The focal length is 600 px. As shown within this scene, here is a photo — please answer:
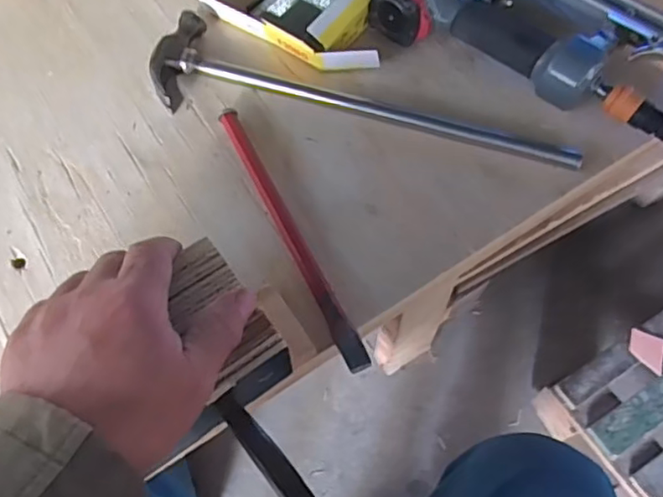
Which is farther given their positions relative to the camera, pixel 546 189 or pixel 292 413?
pixel 292 413

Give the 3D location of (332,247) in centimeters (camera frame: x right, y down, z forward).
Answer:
(0.1, -0.1, 45.2)

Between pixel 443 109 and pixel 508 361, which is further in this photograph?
pixel 508 361

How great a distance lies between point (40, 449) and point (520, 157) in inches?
15.46

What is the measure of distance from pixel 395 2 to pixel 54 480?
0.44 meters

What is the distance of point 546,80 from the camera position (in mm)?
481

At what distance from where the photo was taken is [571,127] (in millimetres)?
505

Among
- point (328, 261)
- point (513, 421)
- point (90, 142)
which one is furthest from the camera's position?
point (513, 421)

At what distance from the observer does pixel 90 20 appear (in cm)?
58.1

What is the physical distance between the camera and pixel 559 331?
110.5cm

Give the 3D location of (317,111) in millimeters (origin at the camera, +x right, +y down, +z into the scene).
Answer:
(-12, -117, 514)

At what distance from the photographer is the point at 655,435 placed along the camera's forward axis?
2.863 ft

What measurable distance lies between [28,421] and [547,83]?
43.0 centimetres

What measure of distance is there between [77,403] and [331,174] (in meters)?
0.27

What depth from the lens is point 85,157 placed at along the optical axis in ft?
1.63

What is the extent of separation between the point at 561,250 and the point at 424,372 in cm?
35.4

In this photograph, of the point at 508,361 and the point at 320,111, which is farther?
the point at 508,361

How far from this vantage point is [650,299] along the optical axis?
1109 millimetres

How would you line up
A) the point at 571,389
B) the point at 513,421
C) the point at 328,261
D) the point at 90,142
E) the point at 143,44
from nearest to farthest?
the point at 328,261 < the point at 90,142 < the point at 143,44 < the point at 571,389 < the point at 513,421

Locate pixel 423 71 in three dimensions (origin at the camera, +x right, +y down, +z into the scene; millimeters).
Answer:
(82, -157, 531)

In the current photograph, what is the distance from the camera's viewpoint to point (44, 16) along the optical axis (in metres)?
0.59

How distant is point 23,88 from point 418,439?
2.547 ft

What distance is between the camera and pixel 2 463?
9.78 inches
